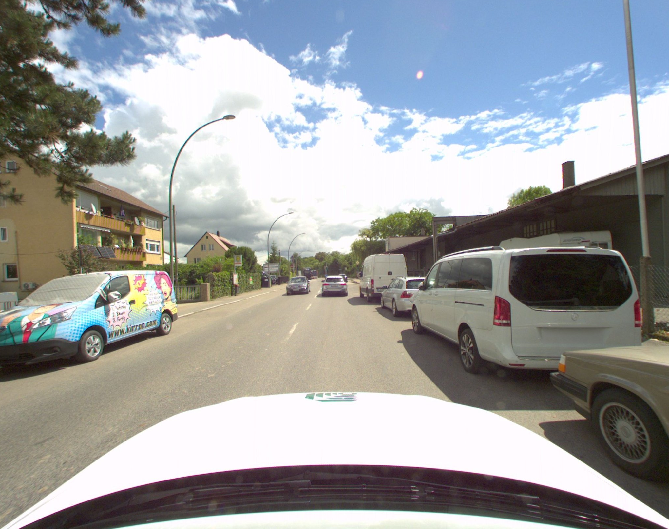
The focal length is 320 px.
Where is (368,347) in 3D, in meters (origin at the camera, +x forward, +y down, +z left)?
(6.46, 1.68, -0.69)

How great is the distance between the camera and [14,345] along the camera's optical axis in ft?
17.2

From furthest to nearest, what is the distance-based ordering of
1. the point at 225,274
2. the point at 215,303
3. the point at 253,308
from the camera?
the point at 225,274, the point at 215,303, the point at 253,308

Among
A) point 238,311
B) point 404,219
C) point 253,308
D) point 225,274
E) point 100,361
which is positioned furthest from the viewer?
point 404,219

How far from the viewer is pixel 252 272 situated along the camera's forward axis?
34.1m

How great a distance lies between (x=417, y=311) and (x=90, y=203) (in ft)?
99.5

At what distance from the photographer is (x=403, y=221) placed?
228ft

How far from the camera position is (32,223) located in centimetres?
2389

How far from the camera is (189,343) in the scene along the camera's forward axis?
7267mm

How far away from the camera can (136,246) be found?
105 feet

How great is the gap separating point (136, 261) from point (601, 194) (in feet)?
124

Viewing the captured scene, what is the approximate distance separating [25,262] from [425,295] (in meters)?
30.8

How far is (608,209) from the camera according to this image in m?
14.9

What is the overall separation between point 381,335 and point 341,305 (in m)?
7.37

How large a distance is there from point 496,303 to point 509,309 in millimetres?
161

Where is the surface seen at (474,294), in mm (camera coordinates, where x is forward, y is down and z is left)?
(4724, 435, -2061)

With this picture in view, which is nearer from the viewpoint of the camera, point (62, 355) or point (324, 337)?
point (62, 355)

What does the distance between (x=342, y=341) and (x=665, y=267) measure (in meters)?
13.6

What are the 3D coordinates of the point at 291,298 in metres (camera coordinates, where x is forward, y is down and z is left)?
(20.30, 2.19, 2.81)

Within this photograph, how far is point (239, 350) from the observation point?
6428mm

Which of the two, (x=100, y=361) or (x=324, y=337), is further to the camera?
(x=324, y=337)

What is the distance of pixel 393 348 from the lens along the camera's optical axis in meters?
6.44

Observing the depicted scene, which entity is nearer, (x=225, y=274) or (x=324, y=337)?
(x=324, y=337)
